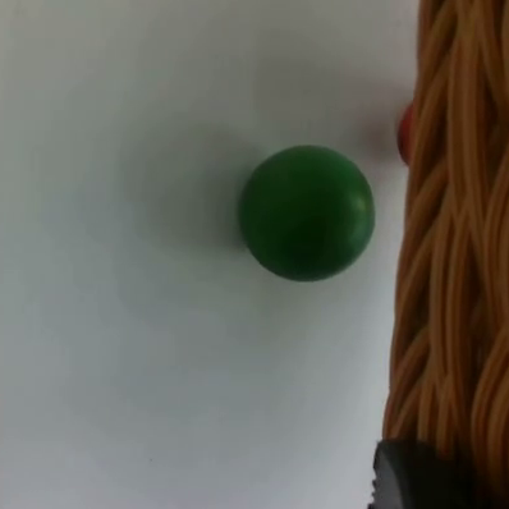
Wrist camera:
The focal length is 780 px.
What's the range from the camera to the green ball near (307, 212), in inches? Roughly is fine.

10 in

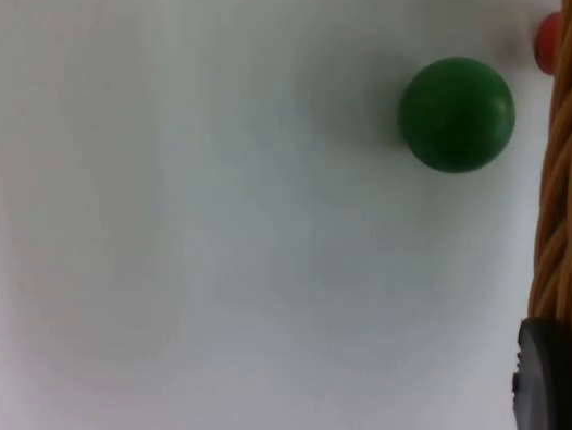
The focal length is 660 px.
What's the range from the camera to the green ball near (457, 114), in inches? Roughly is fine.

10 in

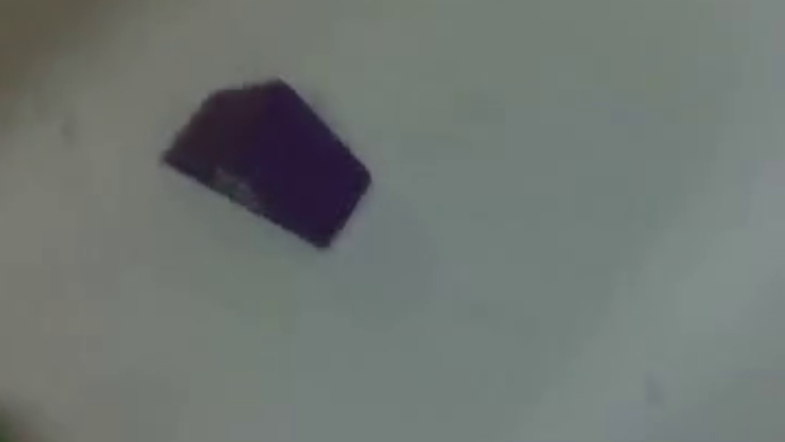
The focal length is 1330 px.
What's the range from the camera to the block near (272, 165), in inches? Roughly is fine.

15 in

